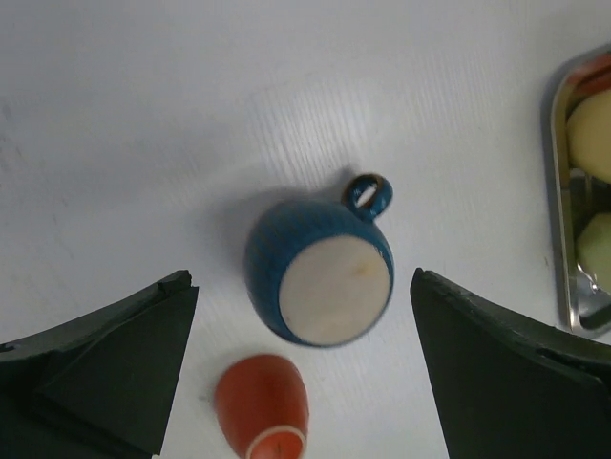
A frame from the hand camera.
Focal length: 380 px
The lateral move that lines the hand up with the small orange mug at (260, 396) is 3 cm to the left.
The blue mug at (319, 270) lies roughly 4 cm from the fingertips.
